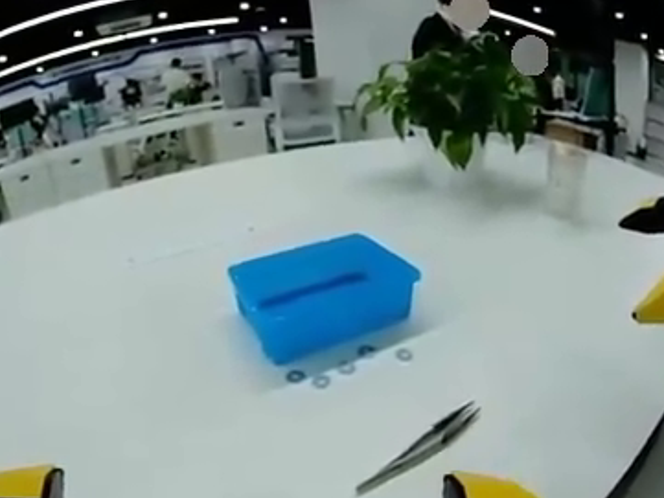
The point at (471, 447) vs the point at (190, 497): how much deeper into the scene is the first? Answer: 4.0 centimeters
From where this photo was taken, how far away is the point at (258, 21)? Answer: 508.7 centimeters
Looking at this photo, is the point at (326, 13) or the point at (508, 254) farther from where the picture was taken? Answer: The point at (326, 13)
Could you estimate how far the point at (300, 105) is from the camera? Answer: 273.5 centimeters
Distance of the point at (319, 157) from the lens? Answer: 109.2 centimeters
